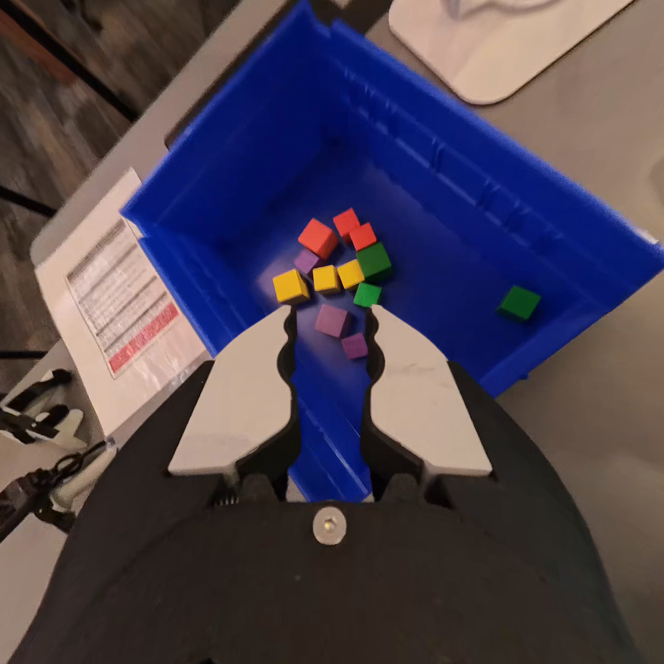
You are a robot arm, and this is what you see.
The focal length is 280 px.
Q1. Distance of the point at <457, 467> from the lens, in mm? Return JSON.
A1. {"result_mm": 62}

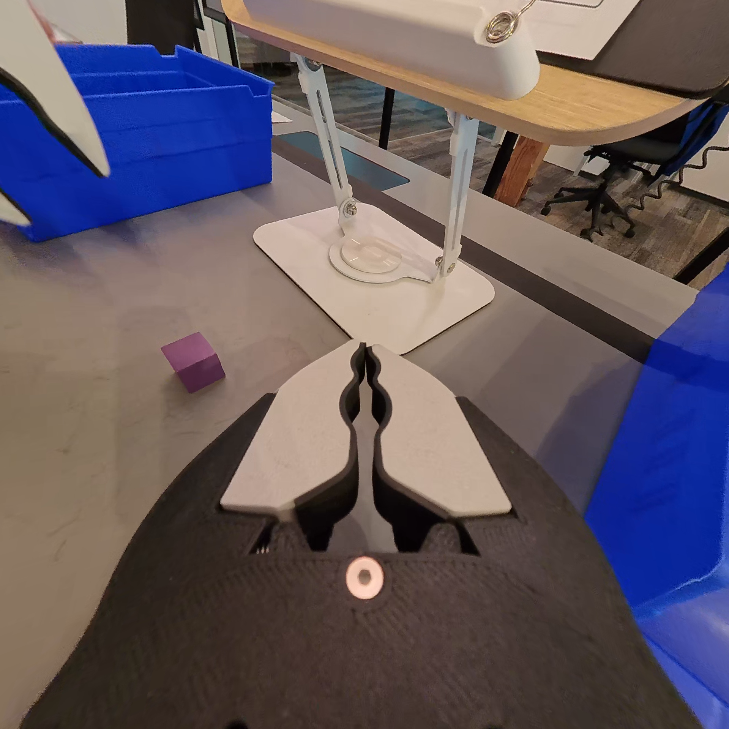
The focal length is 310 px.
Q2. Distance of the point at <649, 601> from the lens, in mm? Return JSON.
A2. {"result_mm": 89}

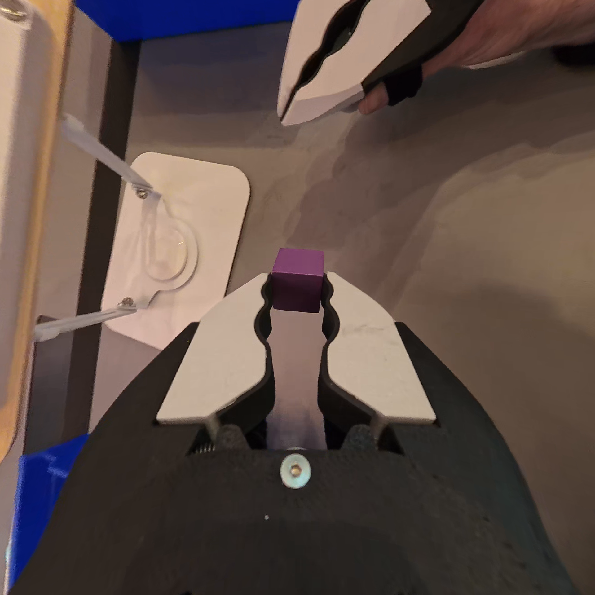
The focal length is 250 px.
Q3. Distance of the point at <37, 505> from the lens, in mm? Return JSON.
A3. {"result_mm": 244}

